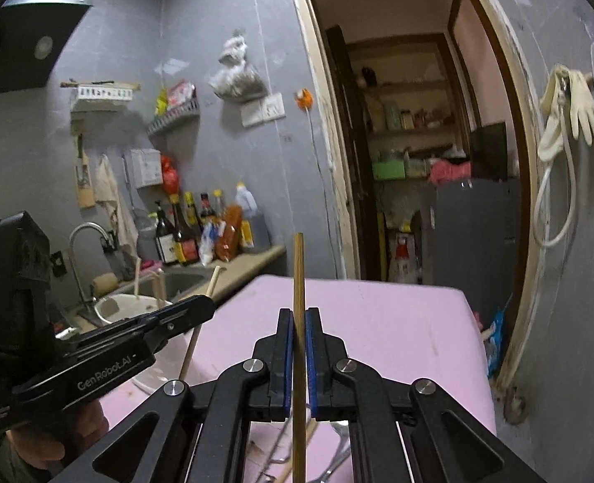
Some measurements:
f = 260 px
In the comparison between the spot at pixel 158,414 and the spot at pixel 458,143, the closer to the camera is the spot at pixel 158,414.
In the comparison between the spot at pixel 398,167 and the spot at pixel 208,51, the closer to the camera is the spot at pixel 208,51.
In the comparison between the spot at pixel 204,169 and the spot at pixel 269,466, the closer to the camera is the spot at pixel 269,466.
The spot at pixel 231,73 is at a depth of 743 mm.
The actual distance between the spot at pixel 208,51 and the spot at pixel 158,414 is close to 1225 mm.
